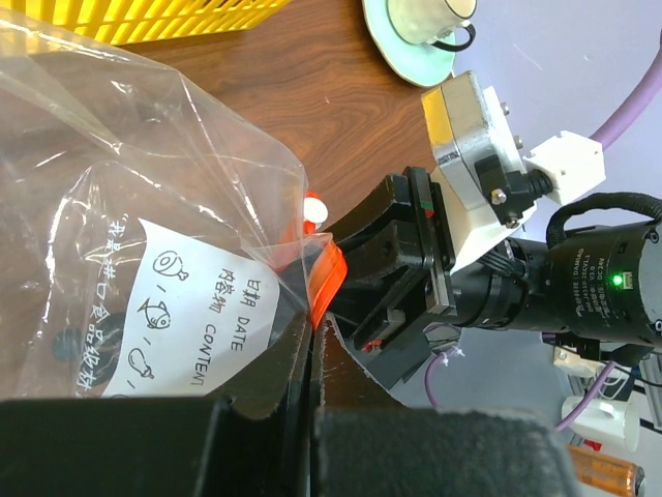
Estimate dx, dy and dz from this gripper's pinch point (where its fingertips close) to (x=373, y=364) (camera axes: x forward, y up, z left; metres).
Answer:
(0.351, -0.115, -0.053)

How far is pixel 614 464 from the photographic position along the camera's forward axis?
0.67m

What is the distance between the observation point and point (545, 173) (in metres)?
0.15

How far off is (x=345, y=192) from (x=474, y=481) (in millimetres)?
469

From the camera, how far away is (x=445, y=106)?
15.5cm

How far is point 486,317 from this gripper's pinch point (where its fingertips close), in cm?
12.0

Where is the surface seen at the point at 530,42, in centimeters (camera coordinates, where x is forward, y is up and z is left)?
(60.1, 31.5, -29.0)

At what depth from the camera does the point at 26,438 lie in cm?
3.2

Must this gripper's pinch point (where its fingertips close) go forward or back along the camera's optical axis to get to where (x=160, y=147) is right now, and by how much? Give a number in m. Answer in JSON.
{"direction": "forward", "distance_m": 0.163}

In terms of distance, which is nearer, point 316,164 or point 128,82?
point 128,82

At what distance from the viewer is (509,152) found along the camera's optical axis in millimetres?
144

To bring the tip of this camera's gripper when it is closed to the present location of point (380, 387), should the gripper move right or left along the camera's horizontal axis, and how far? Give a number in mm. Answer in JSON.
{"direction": "right", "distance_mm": 17}

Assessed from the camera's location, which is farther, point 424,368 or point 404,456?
point 424,368

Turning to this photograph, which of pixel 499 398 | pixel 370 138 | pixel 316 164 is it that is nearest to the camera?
pixel 316 164

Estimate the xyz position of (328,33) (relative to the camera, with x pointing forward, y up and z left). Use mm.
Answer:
(488, 266, 11)

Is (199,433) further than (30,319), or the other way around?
(30,319)

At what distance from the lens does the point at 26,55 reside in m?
0.28

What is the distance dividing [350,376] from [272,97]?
1.318 feet

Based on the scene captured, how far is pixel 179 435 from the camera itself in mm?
33

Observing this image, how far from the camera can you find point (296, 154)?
45.0cm

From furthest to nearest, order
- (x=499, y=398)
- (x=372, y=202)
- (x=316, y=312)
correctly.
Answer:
(x=499, y=398) > (x=372, y=202) > (x=316, y=312)

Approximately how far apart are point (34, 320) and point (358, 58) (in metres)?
0.45

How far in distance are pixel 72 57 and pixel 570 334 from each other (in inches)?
15.76

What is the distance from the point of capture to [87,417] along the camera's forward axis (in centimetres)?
3.4

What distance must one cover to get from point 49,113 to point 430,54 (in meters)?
0.49

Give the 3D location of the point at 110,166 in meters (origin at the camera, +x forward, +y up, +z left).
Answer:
(0.308, 0.066, 0.175)

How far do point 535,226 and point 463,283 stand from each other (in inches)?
23.66
